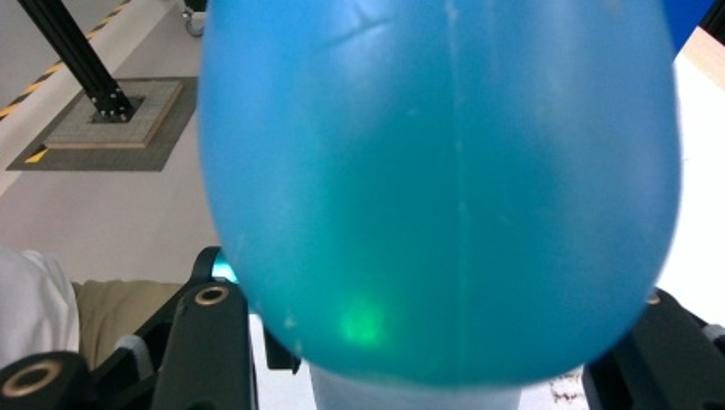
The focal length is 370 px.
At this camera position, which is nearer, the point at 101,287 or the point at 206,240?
the point at 101,287

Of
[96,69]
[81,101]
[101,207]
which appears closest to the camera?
[101,207]

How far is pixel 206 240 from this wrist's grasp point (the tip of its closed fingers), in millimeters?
1232

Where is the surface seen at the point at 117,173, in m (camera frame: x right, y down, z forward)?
(-0.962, -0.122, 1.453)

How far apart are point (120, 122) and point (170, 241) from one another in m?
0.775

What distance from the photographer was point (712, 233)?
0.299m

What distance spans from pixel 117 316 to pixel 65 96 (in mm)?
1968

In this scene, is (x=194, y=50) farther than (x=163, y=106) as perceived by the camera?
Yes

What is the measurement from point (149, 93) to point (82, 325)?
1735 mm

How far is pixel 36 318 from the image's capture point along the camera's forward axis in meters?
0.342

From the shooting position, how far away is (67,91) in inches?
72.50

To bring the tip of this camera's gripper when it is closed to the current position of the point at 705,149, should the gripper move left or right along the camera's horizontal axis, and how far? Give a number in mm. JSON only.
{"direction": "right", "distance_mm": 329}

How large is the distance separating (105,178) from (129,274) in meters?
0.509

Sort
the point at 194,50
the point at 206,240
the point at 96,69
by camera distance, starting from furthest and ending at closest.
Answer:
the point at 194,50 → the point at 96,69 → the point at 206,240

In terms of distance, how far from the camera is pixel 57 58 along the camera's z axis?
200.7 centimetres

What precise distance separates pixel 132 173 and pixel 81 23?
1.769 m

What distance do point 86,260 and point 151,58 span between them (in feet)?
4.431

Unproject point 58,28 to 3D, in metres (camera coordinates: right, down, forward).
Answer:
(-1.027, -0.599, 1.253)

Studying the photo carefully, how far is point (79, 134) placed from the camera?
1595 mm

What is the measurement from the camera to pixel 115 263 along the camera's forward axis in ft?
3.861

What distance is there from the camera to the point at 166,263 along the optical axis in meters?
1.167

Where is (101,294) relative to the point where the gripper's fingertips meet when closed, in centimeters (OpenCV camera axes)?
(-29.7, 9.4, 29.6)

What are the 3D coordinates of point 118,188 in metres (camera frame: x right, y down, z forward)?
(-0.921, -0.059, 1.401)

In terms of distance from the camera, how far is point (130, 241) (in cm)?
123.4

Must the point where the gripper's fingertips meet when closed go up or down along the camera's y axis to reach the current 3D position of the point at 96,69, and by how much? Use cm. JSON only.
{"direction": "up", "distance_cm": 54.6}

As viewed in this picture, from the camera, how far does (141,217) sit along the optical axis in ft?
4.263
